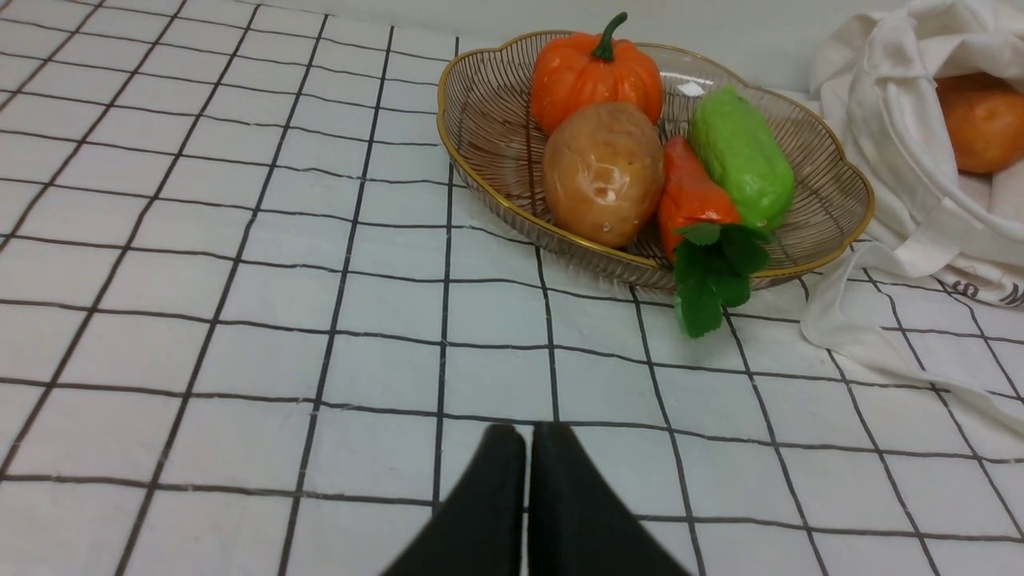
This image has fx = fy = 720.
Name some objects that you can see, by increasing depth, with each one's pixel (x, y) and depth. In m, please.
brown potato: [603, 166], 0.345 m
green cucumber: [736, 146], 0.409 m
orange pumpkin: [572, 72], 0.423 m
white cloth bag: [872, 78], 0.431 m
woven oval basket: [490, 138], 0.437 m
orange-brown round vegetable: [984, 115], 0.487 m

